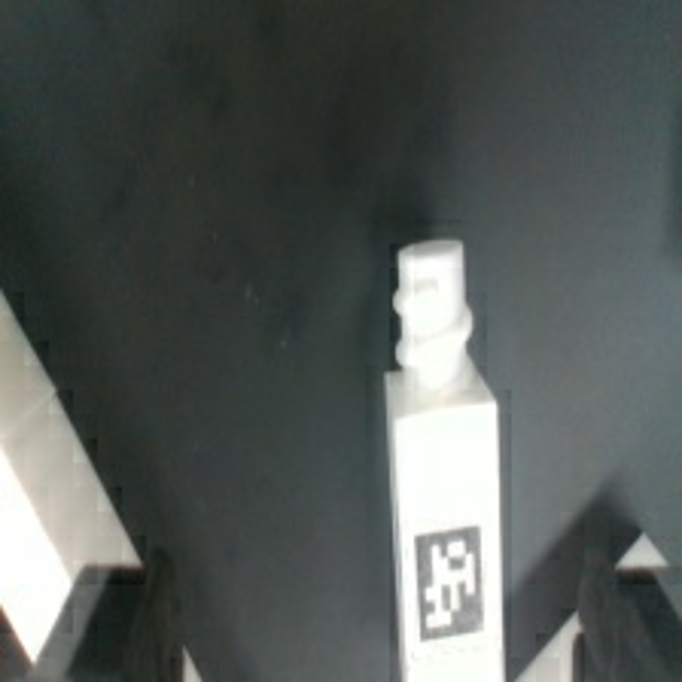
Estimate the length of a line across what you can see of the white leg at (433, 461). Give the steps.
Actual size ≈ 3.2 cm
Opposite edges: (391, 463), (498, 460)
Apparent size = √((498 − 391)² + (463 − 460)²) = 107 px
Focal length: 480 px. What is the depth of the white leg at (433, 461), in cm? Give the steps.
Distance from the camera = focal length × actual size / apparent size = 480 × 3.2 / 107 = 14.4 cm
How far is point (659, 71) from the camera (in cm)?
15.7
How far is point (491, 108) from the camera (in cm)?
15.8
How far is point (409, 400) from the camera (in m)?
0.147
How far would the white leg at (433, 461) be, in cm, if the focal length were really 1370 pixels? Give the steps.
Distance from the camera = focal length × actual size / apparent size = 1370 × 3.2 / 107 = 41.0 cm
